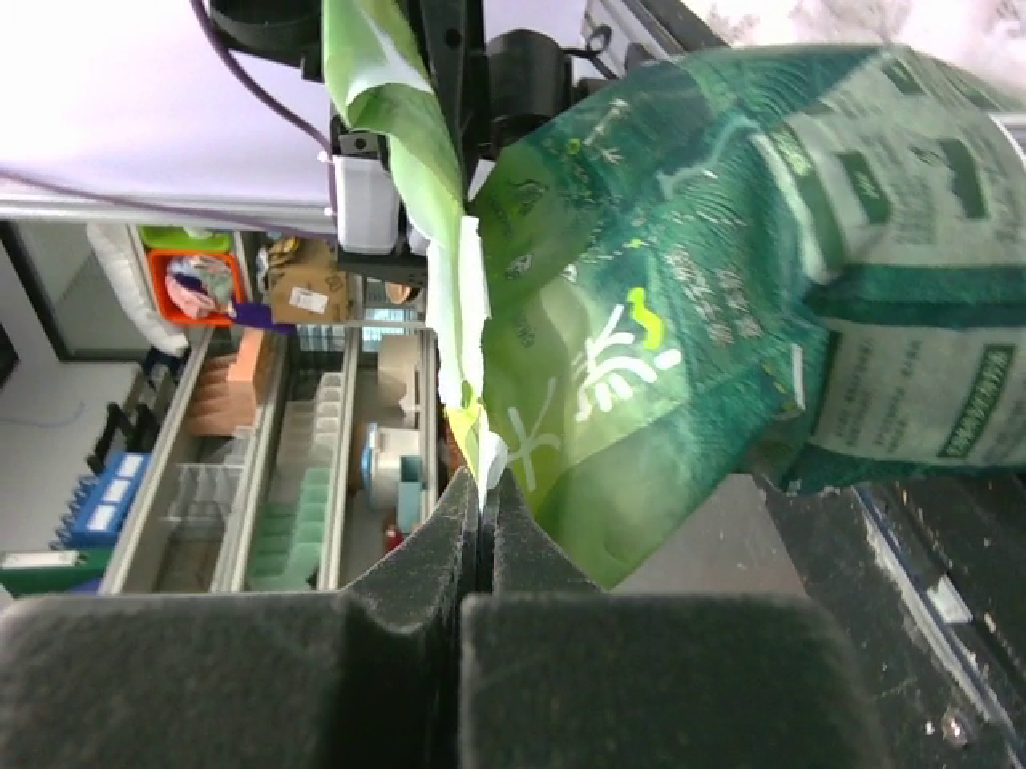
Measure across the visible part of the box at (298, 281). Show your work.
True span ≈ 28.6 cm
Endpoints: (268, 281), (347, 281)
Span in the image = 347 - 268 = 79 px
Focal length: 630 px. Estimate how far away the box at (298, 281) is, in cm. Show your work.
Distance from the camera = focal length × true span / span in the image = 630 × 28.6 / 79 = 228.1 cm
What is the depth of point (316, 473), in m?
2.294
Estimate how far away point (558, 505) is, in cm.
15.3
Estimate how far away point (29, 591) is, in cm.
180.6
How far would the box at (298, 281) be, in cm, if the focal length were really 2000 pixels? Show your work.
Distance from the camera = focal length × true span / span in the image = 2000 × 28.6 / 79 = 724.1 cm
